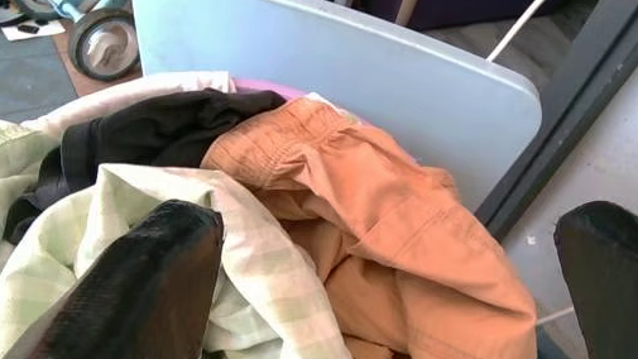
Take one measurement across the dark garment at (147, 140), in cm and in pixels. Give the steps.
Real size ≈ 14.9 cm
Endpoints: (24, 193), (266, 91)
Size in the image = √((266 − 24)² + (193 − 91)²) = 263 px
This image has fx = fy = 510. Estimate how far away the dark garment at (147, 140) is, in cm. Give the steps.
Distance = focal length × real size / size in the image = 510 × 14.9 / 263 = 28.9 cm
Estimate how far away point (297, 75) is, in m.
0.440
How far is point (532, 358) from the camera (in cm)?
23.9
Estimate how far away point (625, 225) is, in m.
0.087
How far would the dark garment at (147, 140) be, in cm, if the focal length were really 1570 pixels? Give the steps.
Distance = focal length × real size / size in the image = 1570 × 14.9 / 263 = 88.9 cm
